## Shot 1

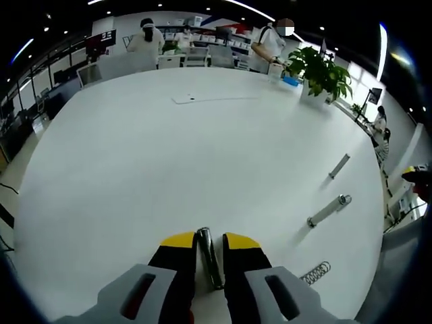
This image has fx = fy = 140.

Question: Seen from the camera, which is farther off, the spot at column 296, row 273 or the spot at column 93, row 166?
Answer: The spot at column 93, row 166

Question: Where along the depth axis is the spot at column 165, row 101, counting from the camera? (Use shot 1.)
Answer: 316 millimetres

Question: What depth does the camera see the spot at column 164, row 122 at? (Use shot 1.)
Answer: 248 millimetres

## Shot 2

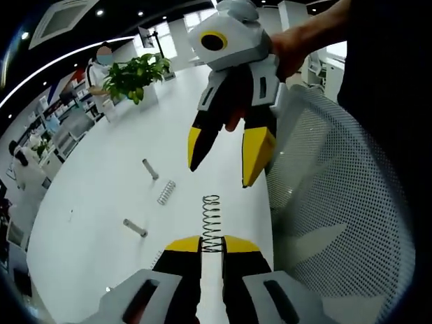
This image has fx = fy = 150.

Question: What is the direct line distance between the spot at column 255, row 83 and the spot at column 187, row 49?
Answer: 5927 millimetres

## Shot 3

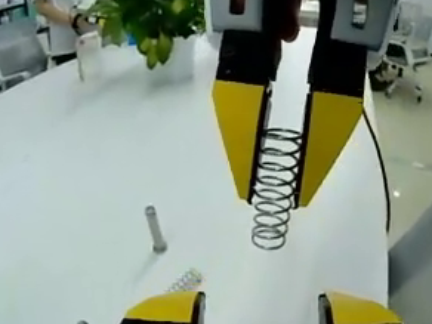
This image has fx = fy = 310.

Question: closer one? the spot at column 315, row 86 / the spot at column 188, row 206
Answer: The spot at column 315, row 86

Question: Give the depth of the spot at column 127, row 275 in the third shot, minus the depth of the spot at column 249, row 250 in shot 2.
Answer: 229 millimetres

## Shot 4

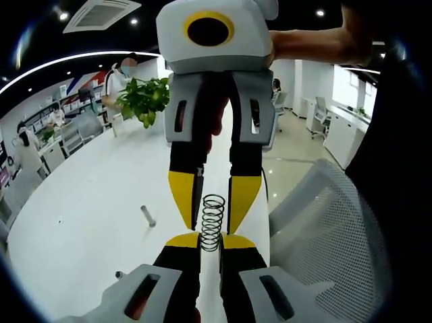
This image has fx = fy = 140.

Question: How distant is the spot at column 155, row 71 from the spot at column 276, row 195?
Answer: 6285 millimetres

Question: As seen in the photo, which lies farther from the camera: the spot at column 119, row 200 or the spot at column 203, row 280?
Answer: The spot at column 119, row 200

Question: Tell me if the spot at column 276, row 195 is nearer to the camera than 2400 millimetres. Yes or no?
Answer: Yes

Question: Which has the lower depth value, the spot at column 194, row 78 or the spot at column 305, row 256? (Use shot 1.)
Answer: The spot at column 305, row 256

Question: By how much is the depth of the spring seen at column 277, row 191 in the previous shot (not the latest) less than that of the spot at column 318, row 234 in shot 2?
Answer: 28 millimetres

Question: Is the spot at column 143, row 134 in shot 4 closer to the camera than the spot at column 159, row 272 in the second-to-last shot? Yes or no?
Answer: No

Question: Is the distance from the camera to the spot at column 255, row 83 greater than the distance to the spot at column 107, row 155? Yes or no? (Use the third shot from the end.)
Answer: No

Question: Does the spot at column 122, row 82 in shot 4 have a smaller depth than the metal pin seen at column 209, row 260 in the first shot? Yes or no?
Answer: No

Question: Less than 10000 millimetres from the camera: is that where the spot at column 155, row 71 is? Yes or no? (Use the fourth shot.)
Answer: Yes

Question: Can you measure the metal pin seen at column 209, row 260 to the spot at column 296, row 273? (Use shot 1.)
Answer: 97 millimetres

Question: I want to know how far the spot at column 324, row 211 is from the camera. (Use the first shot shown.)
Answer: 120 millimetres

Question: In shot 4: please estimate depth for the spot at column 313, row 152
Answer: 2041 millimetres

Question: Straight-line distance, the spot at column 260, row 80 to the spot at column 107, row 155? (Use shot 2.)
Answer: 582 millimetres

